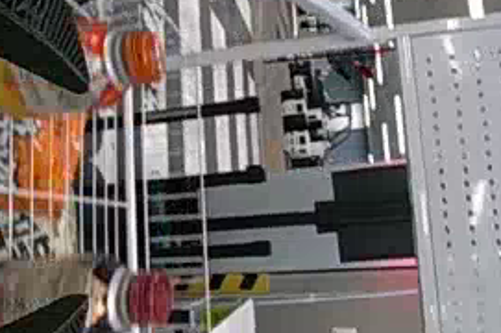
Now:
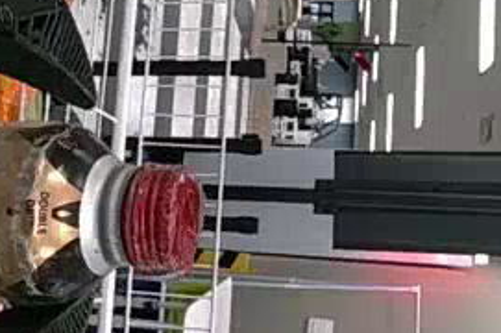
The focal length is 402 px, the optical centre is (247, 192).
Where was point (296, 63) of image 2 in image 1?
[300, 78]
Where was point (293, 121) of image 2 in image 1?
[304, 134]
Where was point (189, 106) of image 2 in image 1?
[199, 137]
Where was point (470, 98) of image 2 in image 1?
hidden
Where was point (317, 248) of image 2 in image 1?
[326, 263]
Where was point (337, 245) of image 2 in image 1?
[344, 258]
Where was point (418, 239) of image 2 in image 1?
hidden
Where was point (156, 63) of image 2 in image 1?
[164, 112]
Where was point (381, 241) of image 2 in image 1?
[383, 251]
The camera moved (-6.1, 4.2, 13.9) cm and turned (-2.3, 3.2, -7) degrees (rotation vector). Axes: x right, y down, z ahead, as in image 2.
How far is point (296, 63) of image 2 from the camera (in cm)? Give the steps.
Same point in image 1: (300, 78)
Lens distortion: small
With the camera's turn undone = (300, 78) rotated by (2.3, -3.2, 7) degrees = (292, 67)
Disparity in x = 292 - 296 = -4 px, too small to triangulate
Estimated depth ≈ 911.4 cm
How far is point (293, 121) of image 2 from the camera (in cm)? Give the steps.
Same point in image 1: (304, 134)
Lens distortion: small
With the camera's turn undone = (304, 134) rotated by (2.3, -3.2, 7) degrees = (289, 124)
Disparity in x = 289 - 293 = -4 px, too small to triangulate
Estimated depth ≈ 910.4 cm
